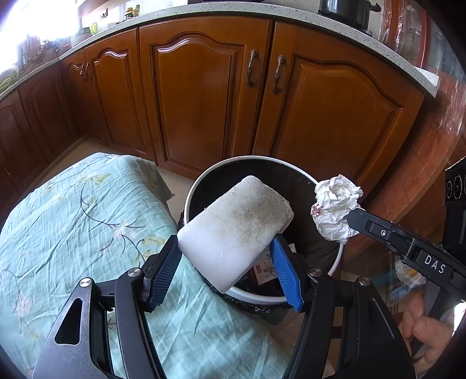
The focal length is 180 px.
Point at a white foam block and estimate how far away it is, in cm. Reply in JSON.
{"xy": [222, 241], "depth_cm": 10.7}
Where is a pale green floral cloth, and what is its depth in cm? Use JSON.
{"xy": [98, 219], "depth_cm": 20.7}
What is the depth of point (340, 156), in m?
0.460
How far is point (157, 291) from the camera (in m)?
0.069
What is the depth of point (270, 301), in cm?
13.6
